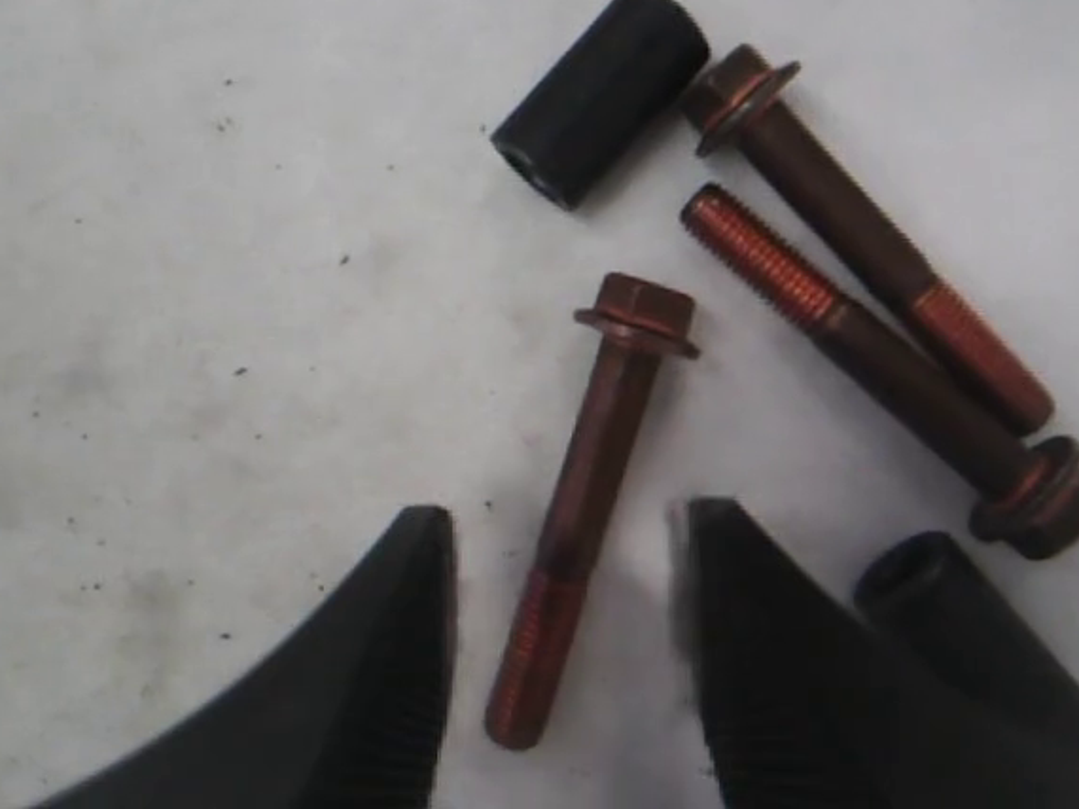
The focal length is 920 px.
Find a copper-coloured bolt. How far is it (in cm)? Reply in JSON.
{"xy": [595, 449], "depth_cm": 14.3}
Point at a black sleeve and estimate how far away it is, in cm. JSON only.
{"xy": [983, 641], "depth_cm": 13.3}
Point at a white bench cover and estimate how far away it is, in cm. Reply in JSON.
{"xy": [188, 184], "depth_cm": 15.7}
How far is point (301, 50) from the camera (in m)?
0.16
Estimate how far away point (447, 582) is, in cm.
11.1
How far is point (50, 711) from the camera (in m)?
0.15
